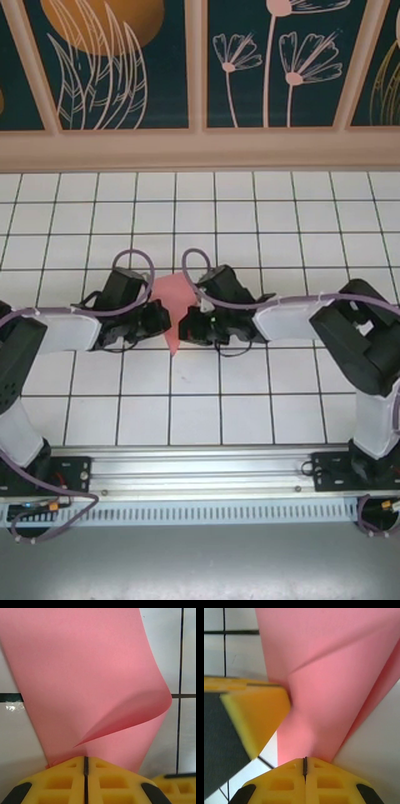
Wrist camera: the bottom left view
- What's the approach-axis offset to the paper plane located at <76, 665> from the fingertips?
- approximately 23 mm
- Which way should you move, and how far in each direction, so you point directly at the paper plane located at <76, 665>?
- left: 6 mm and up: 51 mm
